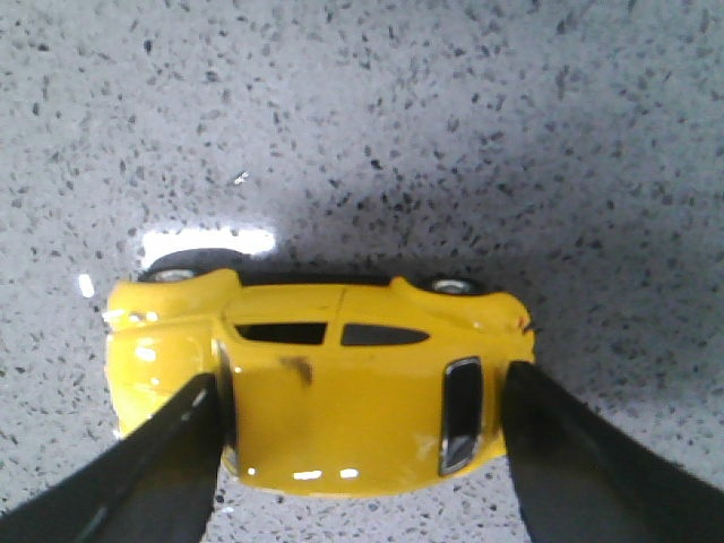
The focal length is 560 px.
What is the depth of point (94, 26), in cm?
13.4
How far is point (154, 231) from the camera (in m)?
0.145
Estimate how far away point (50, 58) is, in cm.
13.6
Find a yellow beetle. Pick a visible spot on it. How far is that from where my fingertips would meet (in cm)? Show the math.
Where the fingertips would meet: pixel (372, 411), depth ≈ 11.7 cm
Yellow beetle: pixel (363, 387), depth ≈ 10.8 cm
Ahead = object depth - fingertip depth = 10.8 - 11.7 = -0.9 cm
Right of the fingertips ≈ -0.2 cm
Down from the fingertips ≈ -0.7 cm
Total distance = √(ahead² + right² + down²) = √((-0.9)² + (-0.2)² + (-0.7)²) = 1.2 cm
